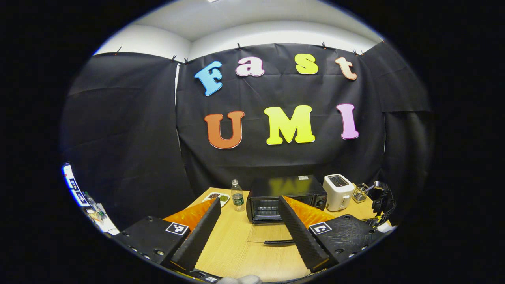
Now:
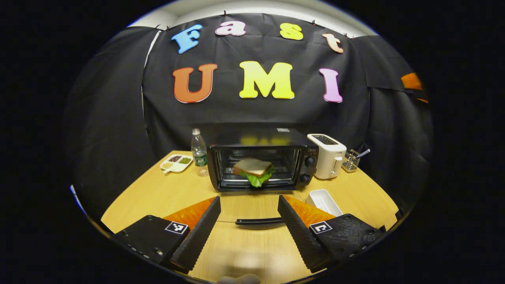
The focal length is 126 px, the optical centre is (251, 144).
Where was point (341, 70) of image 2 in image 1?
[357, 101]
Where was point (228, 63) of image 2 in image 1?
[253, 109]
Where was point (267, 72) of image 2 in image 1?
[289, 118]
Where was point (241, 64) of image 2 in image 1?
[265, 111]
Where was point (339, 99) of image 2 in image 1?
[356, 135]
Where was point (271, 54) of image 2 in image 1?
[291, 96]
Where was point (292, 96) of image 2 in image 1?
[312, 139]
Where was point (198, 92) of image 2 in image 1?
[230, 139]
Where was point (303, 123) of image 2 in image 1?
[323, 163]
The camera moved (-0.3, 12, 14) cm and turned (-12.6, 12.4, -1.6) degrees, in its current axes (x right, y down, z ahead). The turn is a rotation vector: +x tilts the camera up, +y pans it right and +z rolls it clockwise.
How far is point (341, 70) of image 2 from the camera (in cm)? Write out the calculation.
Match in image 1: (357, 101)
Lens distortion: too large to triangulate
Depth: about 56.0 cm
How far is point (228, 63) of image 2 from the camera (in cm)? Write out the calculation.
Match in image 1: (253, 109)
Lens distortion: too large to triangulate
Depth: about 61.0 cm
